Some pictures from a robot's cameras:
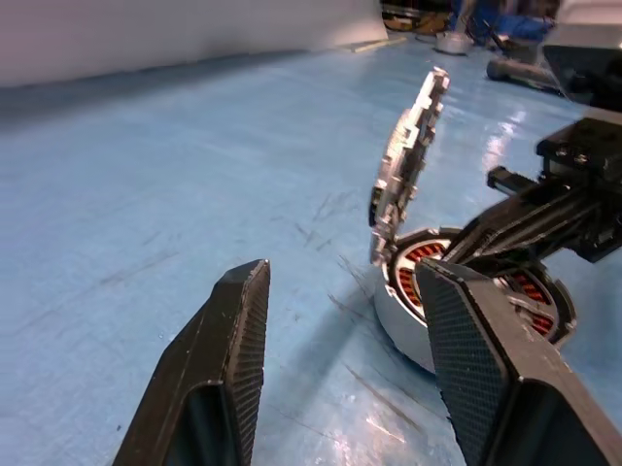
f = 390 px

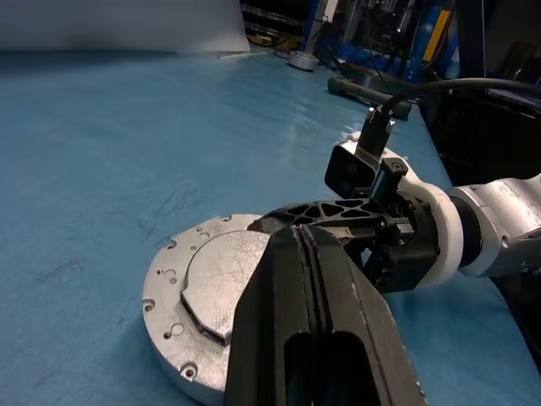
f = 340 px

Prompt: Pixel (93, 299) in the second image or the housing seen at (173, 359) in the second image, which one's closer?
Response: housing seen at (173, 359) in the second image

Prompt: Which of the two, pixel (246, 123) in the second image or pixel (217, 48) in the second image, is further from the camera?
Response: pixel (217, 48) in the second image

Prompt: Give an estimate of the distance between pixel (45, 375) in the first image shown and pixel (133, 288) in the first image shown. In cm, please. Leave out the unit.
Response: 5.6

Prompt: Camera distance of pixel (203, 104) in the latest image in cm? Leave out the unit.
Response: 48.3

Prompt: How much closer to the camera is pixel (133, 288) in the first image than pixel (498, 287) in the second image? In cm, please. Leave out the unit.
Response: 7.7

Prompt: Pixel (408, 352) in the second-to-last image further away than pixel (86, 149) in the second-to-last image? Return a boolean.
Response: false

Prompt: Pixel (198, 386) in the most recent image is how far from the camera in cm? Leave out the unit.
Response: 13.4

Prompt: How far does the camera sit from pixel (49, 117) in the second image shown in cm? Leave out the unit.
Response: 33.3

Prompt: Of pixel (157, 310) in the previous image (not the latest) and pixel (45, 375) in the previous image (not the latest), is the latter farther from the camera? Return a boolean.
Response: false

